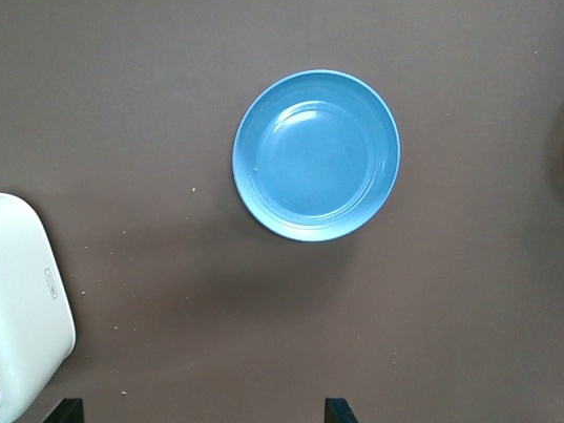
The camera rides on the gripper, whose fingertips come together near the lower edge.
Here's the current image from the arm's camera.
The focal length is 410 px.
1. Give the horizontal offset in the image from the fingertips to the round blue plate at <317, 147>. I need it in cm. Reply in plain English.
With respect to the gripper tips, the lateral displacement of the round blue plate at <317, 147> is 11 cm to the right.
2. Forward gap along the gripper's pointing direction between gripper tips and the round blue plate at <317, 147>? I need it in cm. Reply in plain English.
Measured along the approach axis, the fingertips are short of the round blue plate at <317, 147> by 34 cm.
